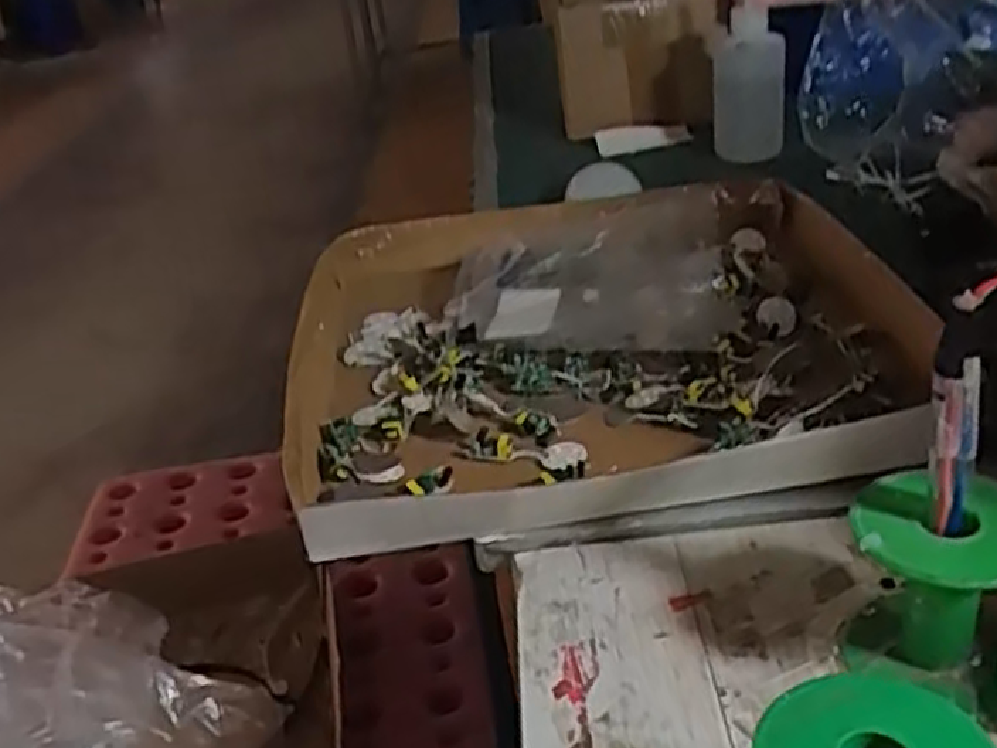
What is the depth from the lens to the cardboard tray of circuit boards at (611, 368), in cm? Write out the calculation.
Opposite edges: (283, 401), (939, 318)
Actual span parallel to the image plane ~ 41.8 cm
Span in the image = sqrt((939 - 283)**2 + (401 - 318)**2) = 661 px
Focal length ~ 1030 px
Distance = focal length * actual span / span in the image = 1030 * 41.8 / 661 = 65.1 cm
